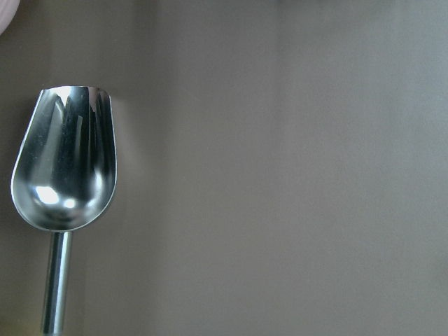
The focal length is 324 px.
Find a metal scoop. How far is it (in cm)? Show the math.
Location: (66, 168)
Edges: (11, 193), (94, 220)
Span in the image = sqrt((94 - 11)^2 + (220 - 193)^2) = 87 px
Actual span: about 7.9 cm
Distance = focal length * actual span / span in the image = 324 * 7.9 / 87 = 29.4 cm
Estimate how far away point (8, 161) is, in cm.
34.1
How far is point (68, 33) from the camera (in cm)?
33.9
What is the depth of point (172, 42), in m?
0.343
